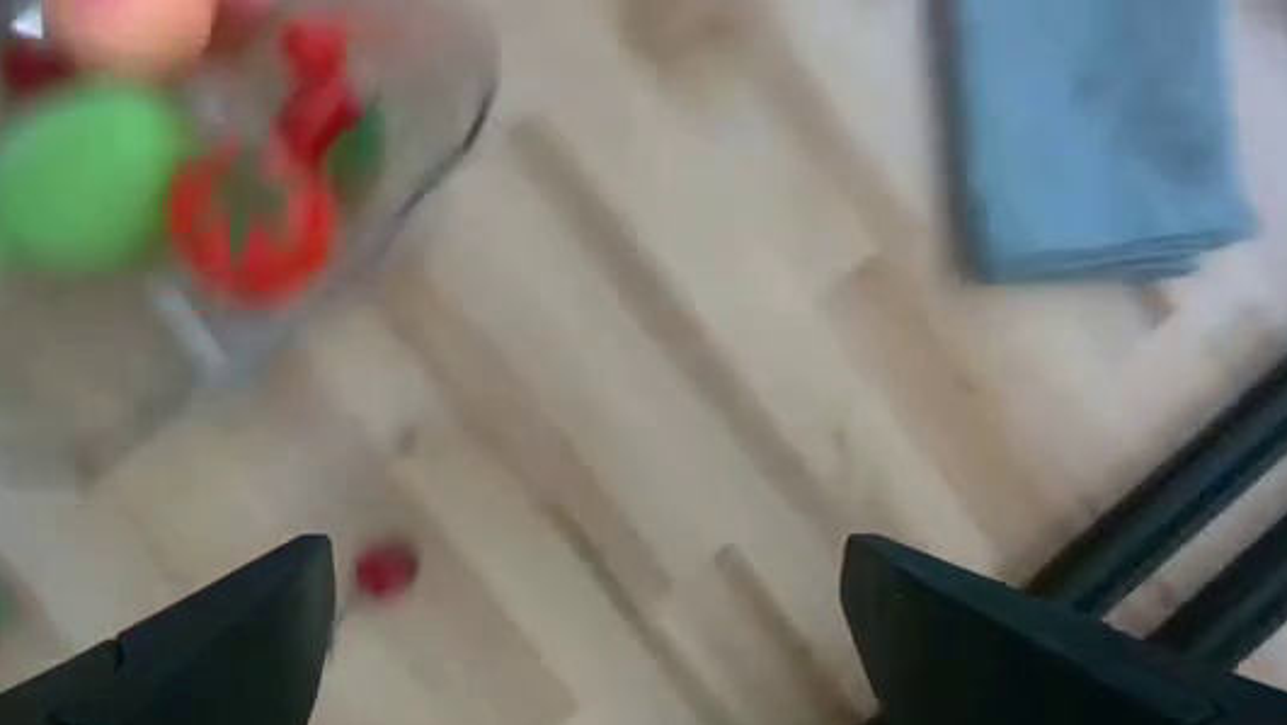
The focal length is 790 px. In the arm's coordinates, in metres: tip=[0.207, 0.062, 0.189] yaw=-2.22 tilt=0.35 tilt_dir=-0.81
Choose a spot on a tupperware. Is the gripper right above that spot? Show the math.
Tupperware: pixel (76, 360)
Spot straight below the gripper: (535, 476)
Gap right in the picture: about -0.172 m
Gap up in the picture: about 0.044 m
Picture right, in the arm's axes = (cos(yaw), sin(yaw)) = (cos(-2.22), sin(-2.22)) = (-0.605, -0.797)
Picture up, in the arm's axes = (-sin(yaw), cos(yaw)) = (0.797, -0.605)
Move = gap right * picture right + gap up * picture up = -0.172 * (-0.605, -0.797) + 0.044 * (0.797, -0.605) = (0.139, 0.110) m
Target = tip + move = (0.207, 0.062) + (0.139, 0.110) = (0.346, 0.172) m
Distance to move = sqrt(0.139^2 + 0.110^2) = 0.177 m
Lined up (within 0.02 m)? 0.177 >= 0.02, so no
